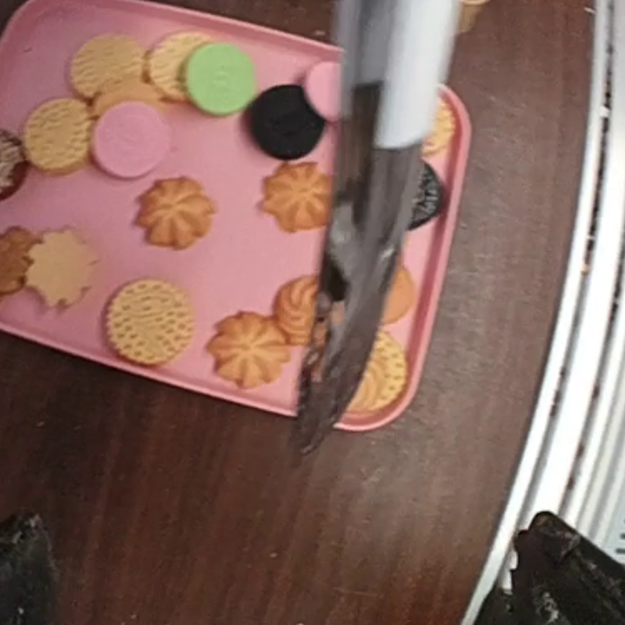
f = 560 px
> How far does the hand need to go straight ahead to be even with the pink tray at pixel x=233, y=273?
22.5 centimeters
> Left/right offset of the pink tray with respect to the end effector?
2.9 centimeters left
